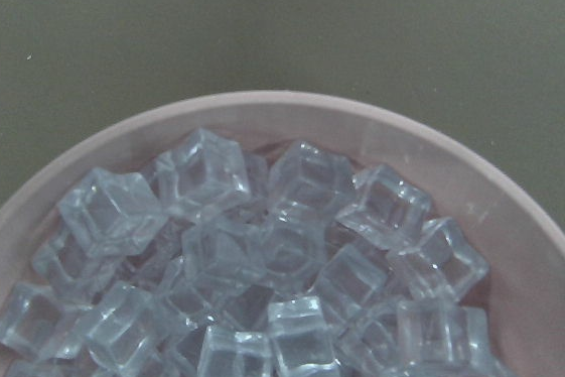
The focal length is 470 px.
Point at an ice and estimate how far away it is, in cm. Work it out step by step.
Position in the image: (114, 215)
Edge pixels: (87, 174), (138, 252)
Span in the image = sqrt((138 - 87)**2 + (252 - 174)**2) = 93 px
Real span ~ 3.2 cm
Distance from the camera = focal length * real span / span in the image = 470 * 3.2 / 93 = 16.2 cm
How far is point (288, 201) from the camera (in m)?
0.169
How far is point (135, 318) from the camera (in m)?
0.169
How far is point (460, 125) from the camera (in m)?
0.223
